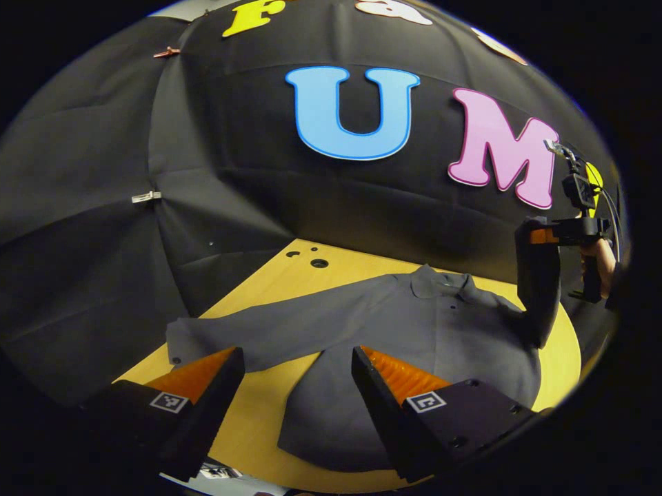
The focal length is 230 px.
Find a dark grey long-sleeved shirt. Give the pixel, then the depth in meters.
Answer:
[423,324], 0.425 meters

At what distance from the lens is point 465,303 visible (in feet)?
1.626

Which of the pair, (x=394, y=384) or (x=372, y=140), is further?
(x=372, y=140)

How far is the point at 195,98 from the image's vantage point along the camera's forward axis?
0.446 meters

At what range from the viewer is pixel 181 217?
584 mm

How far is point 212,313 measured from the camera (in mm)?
386

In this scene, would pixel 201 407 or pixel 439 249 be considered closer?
pixel 201 407

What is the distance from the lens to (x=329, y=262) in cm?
64.9

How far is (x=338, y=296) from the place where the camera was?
496 mm

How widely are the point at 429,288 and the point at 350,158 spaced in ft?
1.428

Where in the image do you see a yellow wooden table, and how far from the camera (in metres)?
(264, 413), 0.211 metres

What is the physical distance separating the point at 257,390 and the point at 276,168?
61.3cm

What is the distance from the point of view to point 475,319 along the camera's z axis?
42.9 cm

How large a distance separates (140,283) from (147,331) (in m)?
0.197

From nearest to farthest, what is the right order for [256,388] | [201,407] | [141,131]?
[201,407]
[256,388]
[141,131]

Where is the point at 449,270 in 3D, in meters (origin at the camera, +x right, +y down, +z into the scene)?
(0.406, 0.081, 0.669)

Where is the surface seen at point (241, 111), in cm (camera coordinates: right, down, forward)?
(-23.6, -45.4, 48.3)

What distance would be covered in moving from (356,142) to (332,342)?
504 millimetres

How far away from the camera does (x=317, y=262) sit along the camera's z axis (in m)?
0.642
